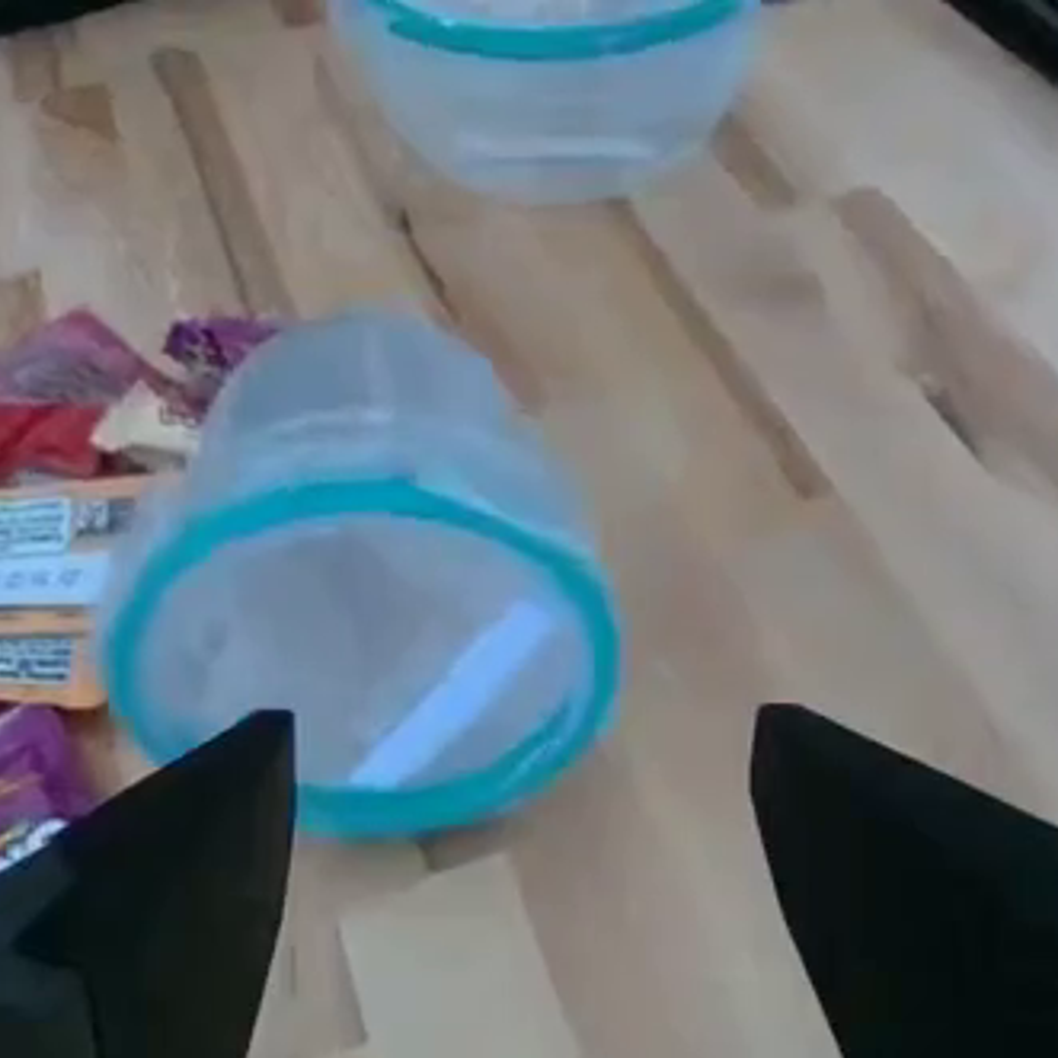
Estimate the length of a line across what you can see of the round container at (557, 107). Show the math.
True size ~ 12.8 cm
Edges: (381, 102), (730, 102)
Size in the image = 730 - 381 = 349 px
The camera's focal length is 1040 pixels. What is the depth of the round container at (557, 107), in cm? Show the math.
Depth = focal length * true size / size in the image = 1040 * 12.8 / 349 = 38.1 cm
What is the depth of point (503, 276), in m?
0.379
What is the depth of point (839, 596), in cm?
28.9
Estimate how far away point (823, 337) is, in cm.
34.6
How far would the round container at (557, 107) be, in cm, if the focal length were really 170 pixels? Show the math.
Depth = focal length * true size / size in the image = 170 * 12.8 / 349 = 6.2 cm
